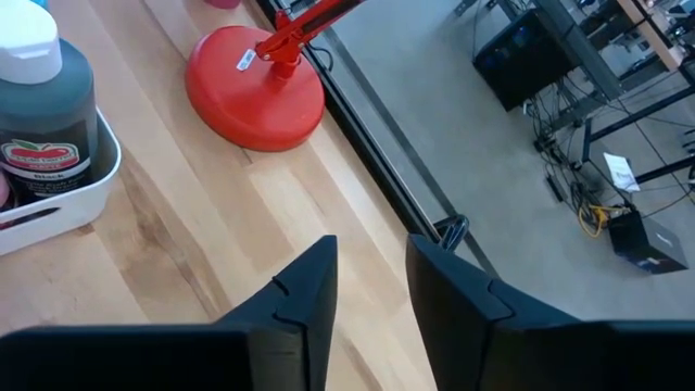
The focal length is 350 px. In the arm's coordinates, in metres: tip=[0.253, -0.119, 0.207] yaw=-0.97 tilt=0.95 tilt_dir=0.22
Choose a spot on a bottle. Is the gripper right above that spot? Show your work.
Bottle: pixel (47, 77)
Where the gripper would land: (231, 331)
Gap right in the picture ≈ -0.122 m
Gap up in the picture ≈ 0.079 m
Picture right, in the arm's axes = (cos(yaw), sin(yaw)) = (cos(-0.97), sin(-0.97)) = (0.565, -0.825)
Picture up, in the arm's axes = (-sin(yaw), cos(yaw)) = (0.825, 0.565)
Move = gap right · picture right + gap up · picture up = -0.122 · (0.565, -0.825) + 0.079 · (0.825, 0.565) = (-0.004, 0.145) m
New position = tip + move = (0.253, -0.119) + (-0.004, 0.145) = (0.249, 0.026) m
Distance to move = √((-0.004)² + 0.145²) = 0.145 m
Lined up (within 0.02 m)? 0.145 ≥ 0.02, so no
